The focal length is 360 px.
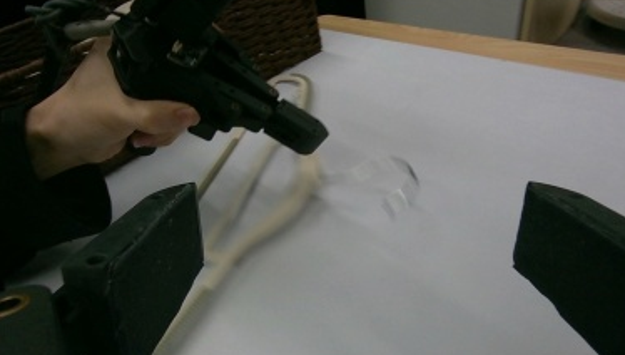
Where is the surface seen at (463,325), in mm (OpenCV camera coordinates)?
(85, 83, 200)

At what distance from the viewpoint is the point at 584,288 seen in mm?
74

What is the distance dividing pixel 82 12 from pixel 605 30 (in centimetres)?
205.4

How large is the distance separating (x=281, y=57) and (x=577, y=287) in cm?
45.1

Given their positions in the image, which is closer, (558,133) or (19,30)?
(558,133)

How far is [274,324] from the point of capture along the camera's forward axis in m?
0.225

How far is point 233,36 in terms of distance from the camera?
1.388ft

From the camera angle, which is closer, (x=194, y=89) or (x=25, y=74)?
(x=194, y=89)

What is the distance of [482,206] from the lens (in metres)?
0.257

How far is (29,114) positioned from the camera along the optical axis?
257 millimetres

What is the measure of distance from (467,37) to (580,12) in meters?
1.697

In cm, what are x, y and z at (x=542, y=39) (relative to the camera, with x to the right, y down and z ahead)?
(95.2, -57.1, 145.4)

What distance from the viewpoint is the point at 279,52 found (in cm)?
47.2

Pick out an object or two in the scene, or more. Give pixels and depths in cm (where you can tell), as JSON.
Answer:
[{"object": "blurred hook", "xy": [390, 180], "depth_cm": 29.8}, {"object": "hanger", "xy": [256, 218]}]

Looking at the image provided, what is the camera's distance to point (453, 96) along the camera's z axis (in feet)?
1.206

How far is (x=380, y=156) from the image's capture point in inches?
12.66

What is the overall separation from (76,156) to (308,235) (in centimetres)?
17.7

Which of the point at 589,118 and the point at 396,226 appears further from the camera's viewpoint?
the point at 589,118
